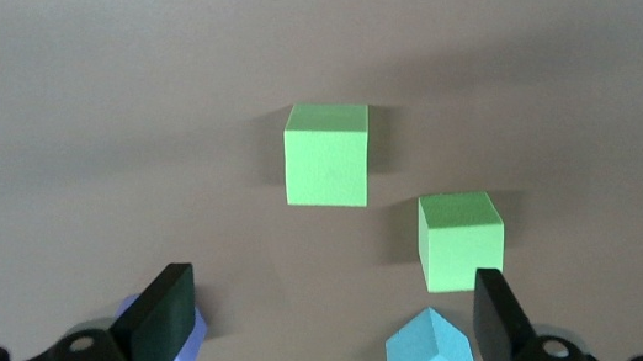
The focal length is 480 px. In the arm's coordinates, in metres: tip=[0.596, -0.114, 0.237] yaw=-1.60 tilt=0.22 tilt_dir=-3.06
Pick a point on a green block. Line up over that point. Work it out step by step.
Green block: at (327, 136)
Where the gripper would land: (344, 98)
Error right in the picture ≈ -0.013 m
Error up in the picture ≈ -0.010 m
Picture right, in the arm's axes = (cos(yaw), sin(yaw)) = (cos(-1.60), sin(-1.60)) = (-0.029, -1.000)
Picture up, in the arm's axes = (-sin(yaw), cos(yaw)) = (1.000, -0.029)
Move = error right × picture right + error up × picture up = -0.013 × (-0.029, -1.000) + (-0.010) × (1.000, -0.029) = (-0.010, 0.013) m
New position = tip + move = (0.596, -0.114) + (-0.010, 0.013) = (0.586, -0.101) m
Length of the move = √((-0.010)² + 0.013²) = 0.016 m
Lined up already (within 0.02 m)? 0.016 < 0.02, so yes
